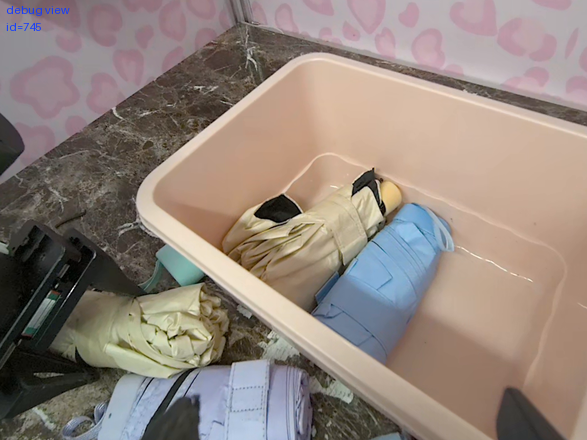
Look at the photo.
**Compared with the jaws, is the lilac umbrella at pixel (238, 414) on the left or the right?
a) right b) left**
b) left

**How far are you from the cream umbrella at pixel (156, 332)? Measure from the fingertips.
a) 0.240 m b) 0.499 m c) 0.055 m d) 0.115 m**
a) 0.240 m

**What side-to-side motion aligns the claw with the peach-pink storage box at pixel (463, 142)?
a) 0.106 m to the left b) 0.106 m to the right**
b) 0.106 m to the right

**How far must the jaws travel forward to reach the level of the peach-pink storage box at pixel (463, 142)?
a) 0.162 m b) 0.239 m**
b) 0.239 m

